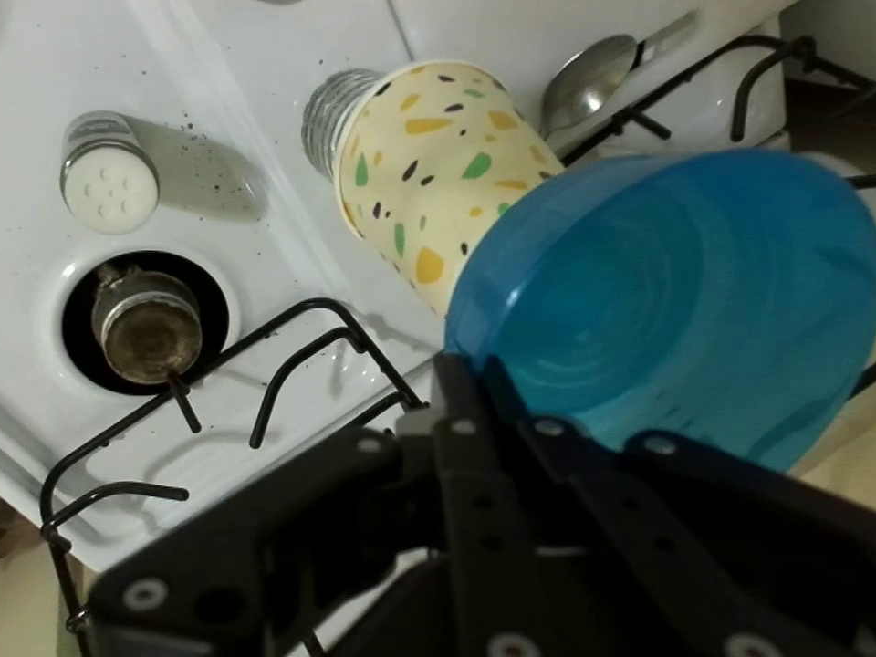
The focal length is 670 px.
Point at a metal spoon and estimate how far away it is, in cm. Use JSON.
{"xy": [590, 76], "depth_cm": 38.8}
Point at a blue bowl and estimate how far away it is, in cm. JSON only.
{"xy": [668, 297], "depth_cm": 19.4}
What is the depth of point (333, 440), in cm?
12.2
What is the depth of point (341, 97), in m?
0.33
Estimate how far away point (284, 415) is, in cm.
47.2
